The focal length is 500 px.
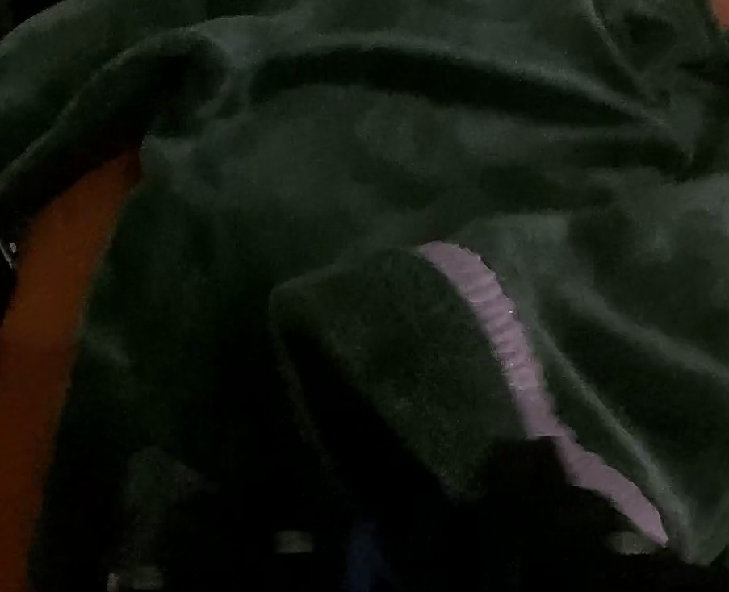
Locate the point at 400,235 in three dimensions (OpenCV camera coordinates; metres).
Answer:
(0.013, -0.022, 0.179)

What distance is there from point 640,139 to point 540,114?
2.13 inches

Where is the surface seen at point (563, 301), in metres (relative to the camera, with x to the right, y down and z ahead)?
(0.072, 0.002, 0.170)

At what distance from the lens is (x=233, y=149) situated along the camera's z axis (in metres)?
0.19

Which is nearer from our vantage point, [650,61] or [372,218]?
[372,218]

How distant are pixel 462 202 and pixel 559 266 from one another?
46mm

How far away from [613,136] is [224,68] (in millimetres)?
187

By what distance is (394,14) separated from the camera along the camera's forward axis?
233 millimetres

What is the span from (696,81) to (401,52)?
0.21 meters

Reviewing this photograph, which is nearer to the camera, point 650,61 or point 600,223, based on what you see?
point 600,223

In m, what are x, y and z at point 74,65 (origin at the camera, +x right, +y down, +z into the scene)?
(-0.134, -0.100, 0.176)

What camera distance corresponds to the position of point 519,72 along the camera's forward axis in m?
0.22

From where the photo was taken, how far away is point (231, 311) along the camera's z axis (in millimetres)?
161

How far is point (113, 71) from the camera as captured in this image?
0.565 feet

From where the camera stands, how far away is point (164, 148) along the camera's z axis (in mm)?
187

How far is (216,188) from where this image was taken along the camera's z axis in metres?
0.18

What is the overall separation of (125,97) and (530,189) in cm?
17.8

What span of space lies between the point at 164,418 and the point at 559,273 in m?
0.15

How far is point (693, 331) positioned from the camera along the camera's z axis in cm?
16.6

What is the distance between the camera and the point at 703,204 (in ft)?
0.62
